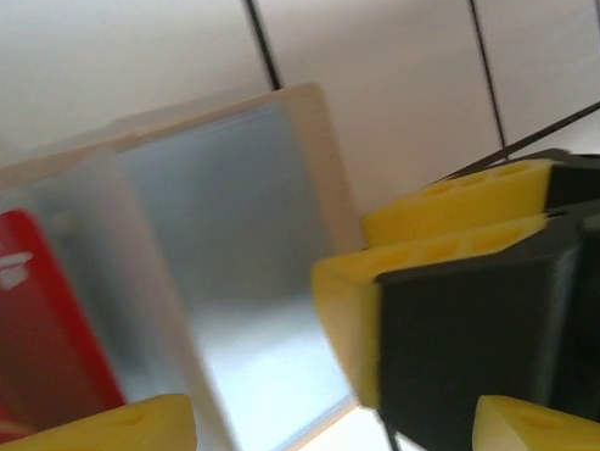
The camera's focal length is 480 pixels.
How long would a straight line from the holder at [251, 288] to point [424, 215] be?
0.058m.
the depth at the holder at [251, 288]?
0.136m.
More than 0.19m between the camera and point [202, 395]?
No.
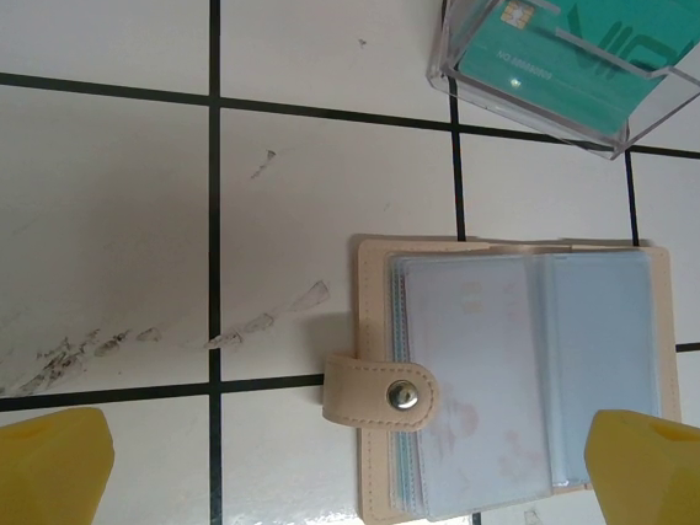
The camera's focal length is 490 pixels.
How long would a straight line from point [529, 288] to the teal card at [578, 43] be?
0.096m.
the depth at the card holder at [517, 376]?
0.196m.
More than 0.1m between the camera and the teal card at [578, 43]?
Yes.
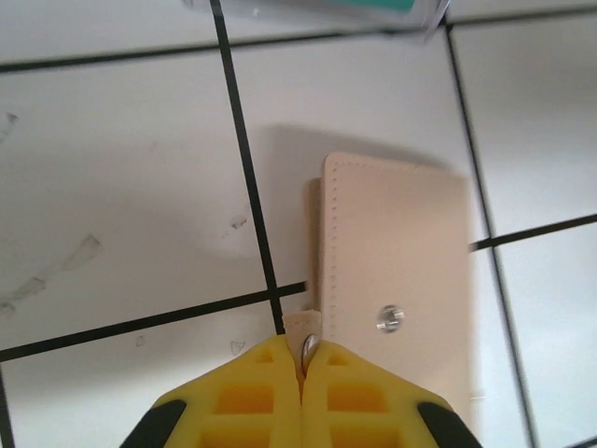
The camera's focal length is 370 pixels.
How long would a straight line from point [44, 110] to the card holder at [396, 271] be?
0.138m.
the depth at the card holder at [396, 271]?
0.127m.
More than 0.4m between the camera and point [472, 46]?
No.
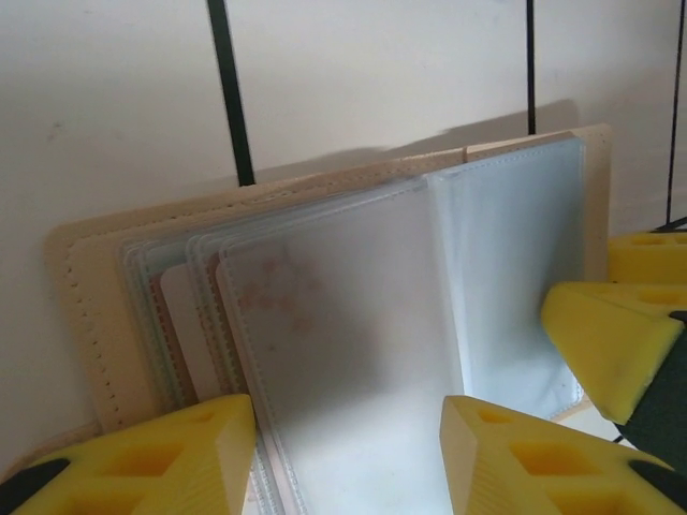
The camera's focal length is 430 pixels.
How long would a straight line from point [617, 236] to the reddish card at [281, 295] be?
0.156m.
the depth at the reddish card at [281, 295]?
0.094m.
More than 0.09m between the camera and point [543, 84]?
Yes.
